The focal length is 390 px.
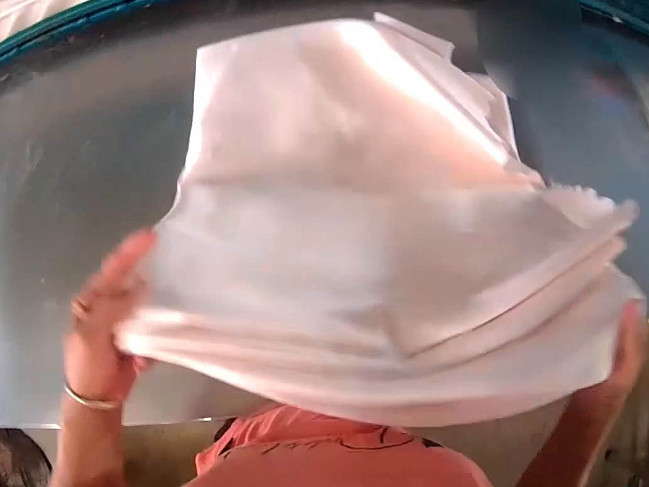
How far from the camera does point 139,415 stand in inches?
39.93

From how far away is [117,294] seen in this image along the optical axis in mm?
242

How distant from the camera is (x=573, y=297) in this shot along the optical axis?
0.27m

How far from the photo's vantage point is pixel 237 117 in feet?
1.79

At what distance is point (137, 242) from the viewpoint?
0.846ft

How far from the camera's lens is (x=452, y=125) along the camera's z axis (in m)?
0.54

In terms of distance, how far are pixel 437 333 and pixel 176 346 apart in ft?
0.62

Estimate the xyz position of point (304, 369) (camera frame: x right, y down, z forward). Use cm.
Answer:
(-1.3, 8.7, 25.8)

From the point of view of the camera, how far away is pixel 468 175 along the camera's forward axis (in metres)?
0.51

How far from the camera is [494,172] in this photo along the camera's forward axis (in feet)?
1.67

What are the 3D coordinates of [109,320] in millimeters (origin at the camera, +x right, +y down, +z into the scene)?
(-149, 51, 235)

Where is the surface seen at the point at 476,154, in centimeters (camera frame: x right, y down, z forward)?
(22.2, -13.3, 52.2)

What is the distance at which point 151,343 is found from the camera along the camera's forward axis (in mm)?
233
